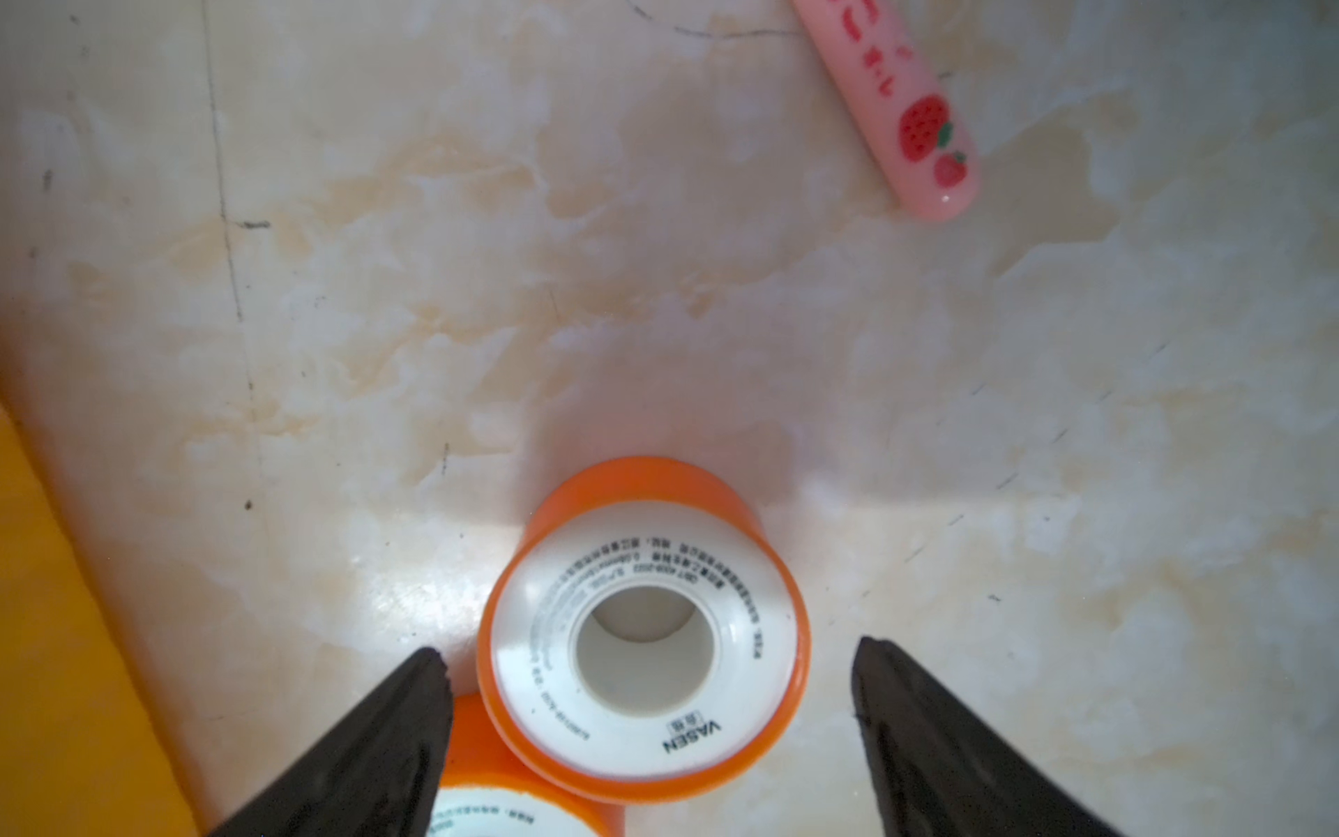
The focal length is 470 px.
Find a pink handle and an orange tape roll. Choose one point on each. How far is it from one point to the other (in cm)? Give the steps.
Pink handle: at (923, 146), depth ≈ 9.5 cm
Orange tape roll: at (708, 652), depth ≈ 10.8 cm
Difference across the image ≈ 11.0 cm
Depth difference = 10.8 - 9.5 = 1.3 cm
Distance = √(difference across the image² + depth difference²) = √(11.0² + 1.3²) = 11.1 cm
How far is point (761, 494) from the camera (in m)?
0.123
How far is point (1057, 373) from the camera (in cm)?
11.9
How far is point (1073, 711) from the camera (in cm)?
14.1
